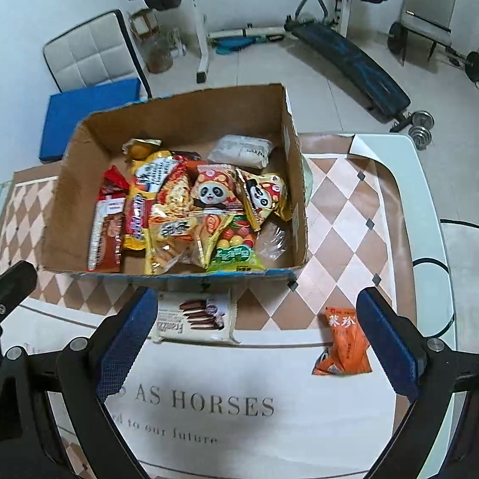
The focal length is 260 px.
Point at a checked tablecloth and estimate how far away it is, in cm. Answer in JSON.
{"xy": [346, 226], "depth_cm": 38.5}
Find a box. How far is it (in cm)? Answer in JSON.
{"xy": [64, 192], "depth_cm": 32.9}
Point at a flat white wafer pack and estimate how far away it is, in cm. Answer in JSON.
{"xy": [193, 316], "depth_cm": 32.4}
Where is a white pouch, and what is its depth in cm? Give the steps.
Location: (243, 149)
Edges: (214, 147), (269, 155)
Size in pixels = sqrt((269 - 214)^2 + (155 - 147)^2) = 56 px
True size: about 8.4 cm
Distance from the camera = focal length * true size / size in pixels = 260 * 8.4 / 56 = 39.0 cm
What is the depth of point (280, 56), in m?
1.76
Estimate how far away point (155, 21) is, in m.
1.42
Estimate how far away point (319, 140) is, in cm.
44.6
